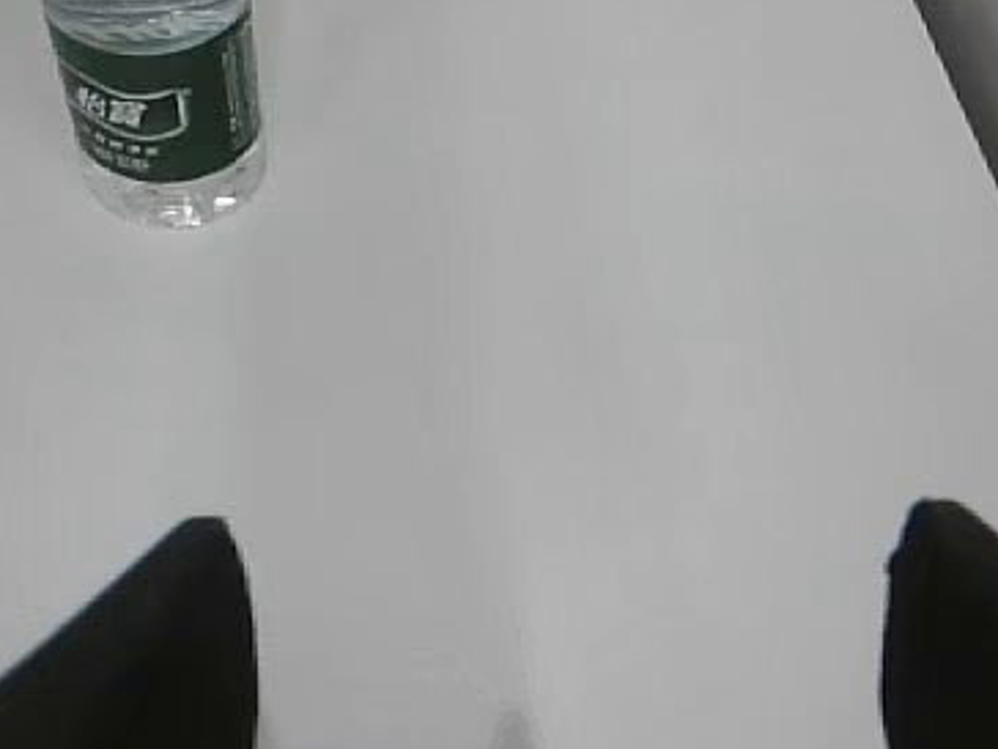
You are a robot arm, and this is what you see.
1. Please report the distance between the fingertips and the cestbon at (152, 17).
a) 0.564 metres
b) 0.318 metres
b
